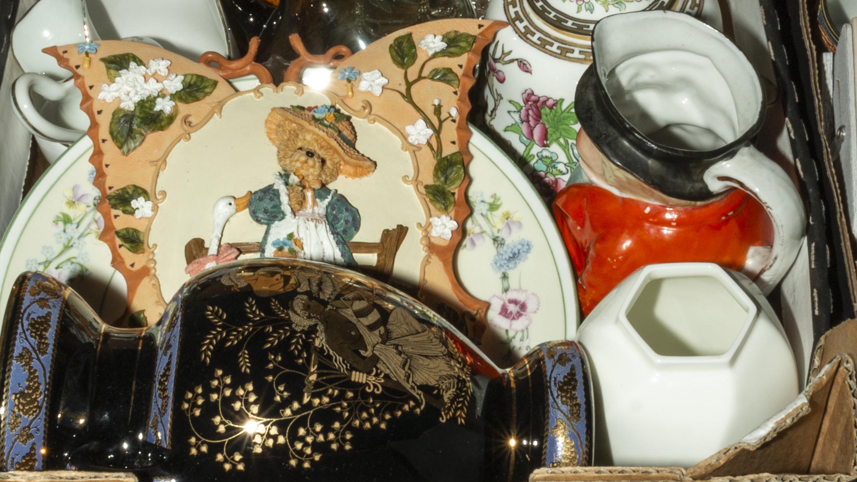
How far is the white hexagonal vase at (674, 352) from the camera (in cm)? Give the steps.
Edge pixels: (590, 363), (795, 363)
Real size: about 9.7 cm
Size in pixels = 795 - 590 = 205 px
Focal length: about 950 px
Depth = focal length * real size / size in pixels = 950 * 9.7 / 205 = 45.0 cm
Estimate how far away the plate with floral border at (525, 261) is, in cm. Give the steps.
Edge pixels: (470, 126), (546, 341)
Real size: about 14.0 cm
Size in pixels = sqrt((546 - 470)^2 + (341 - 126)^2) = 228 px
Depth = focal length * real size / size in pixels = 950 * 14.0 / 228 = 58.3 cm
